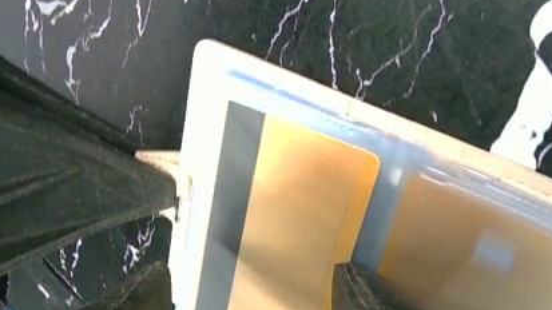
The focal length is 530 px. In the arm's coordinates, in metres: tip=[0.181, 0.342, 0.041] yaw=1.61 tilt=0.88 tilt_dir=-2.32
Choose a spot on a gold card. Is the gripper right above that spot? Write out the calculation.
Gold card: pixel (505, 283)
Where the gripper would land: (281, 256)
Offset right in the picture ≈ 0.063 m
Offset up in the picture ≈ 0.009 m, after correcting for the viewing angle (in raw pixels, the point is below the landing spot)
Picture right, in the arm's axes = (cos(yaw), sin(yaw)) = (cos(1.61), sin(1.61)) = (-0.039, 0.999)
Picture up, in the arm's axes = (-sin(yaw), cos(yaw)) = (-0.999, -0.039)
Move = offset right * picture right + offset up * picture up = 0.063 * (-0.039, 0.999) + 0.009 * (-0.999, -0.039) = (-0.011, 0.063) m
New position = tip + move = (0.181, 0.342) + (-0.011, 0.063) = (0.170, 0.405) m
Length of the move = sqrt((-0.011)^2 + 0.063^2) = 0.064 m
Lined up (within 0.02 m)? 0.064 >= 0.02, so no
